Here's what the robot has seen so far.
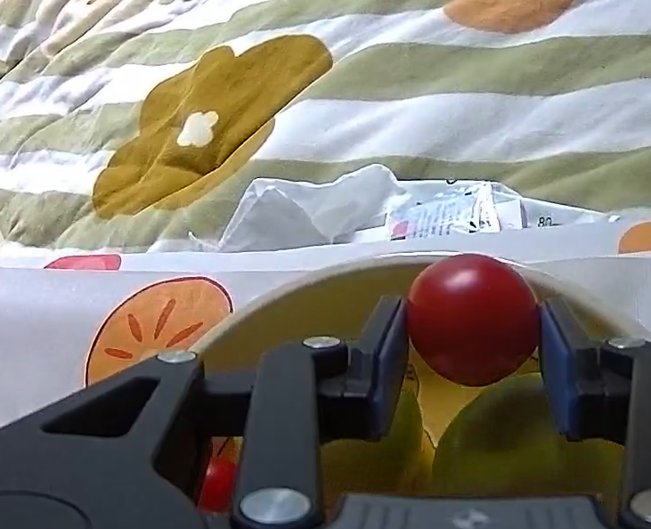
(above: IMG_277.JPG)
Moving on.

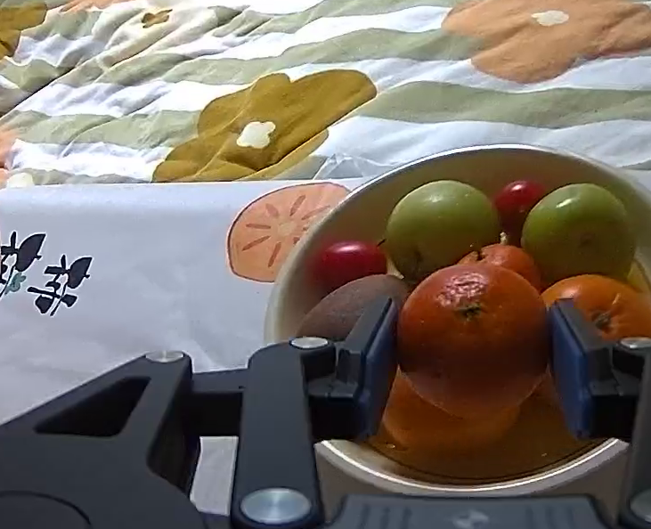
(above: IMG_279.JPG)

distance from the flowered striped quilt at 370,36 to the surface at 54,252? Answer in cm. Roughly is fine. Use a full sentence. The straight-line distance between the flowered striped quilt at 370,36 and the surface at 54,252 is 59 cm.
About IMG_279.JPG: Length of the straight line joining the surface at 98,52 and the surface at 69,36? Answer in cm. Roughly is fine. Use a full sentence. A straight line from the surface at 98,52 to the surface at 69,36 would be 11 cm long.
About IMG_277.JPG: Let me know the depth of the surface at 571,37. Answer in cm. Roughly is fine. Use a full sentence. The camera is separated from the surface at 571,37 by 54 cm.
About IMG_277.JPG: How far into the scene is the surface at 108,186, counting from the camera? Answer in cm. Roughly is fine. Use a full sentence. From the lens, the surface at 108,186 is about 73 cm away.
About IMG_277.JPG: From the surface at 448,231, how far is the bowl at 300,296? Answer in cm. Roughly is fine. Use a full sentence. Between the surface at 448,231 and the bowl at 300,296, the distance is 20 cm.
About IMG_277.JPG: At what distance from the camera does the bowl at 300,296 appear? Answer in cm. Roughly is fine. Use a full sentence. From the lens, the bowl at 300,296 is about 23 cm away.
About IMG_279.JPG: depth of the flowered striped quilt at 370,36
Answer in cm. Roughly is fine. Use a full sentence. The distance between the lens and the flowered striped quilt at 370,36 is 90 cm.
